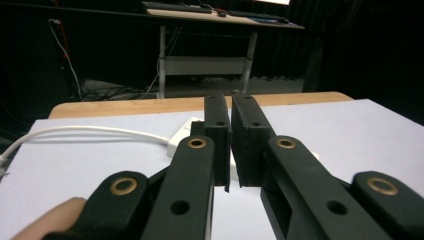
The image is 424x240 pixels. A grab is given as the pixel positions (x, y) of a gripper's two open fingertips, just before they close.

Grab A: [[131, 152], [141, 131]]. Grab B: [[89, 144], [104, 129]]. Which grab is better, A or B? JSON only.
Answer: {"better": "B", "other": "off_balance"}

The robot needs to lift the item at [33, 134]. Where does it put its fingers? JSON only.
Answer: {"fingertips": [[108, 147], [122, 127]]}

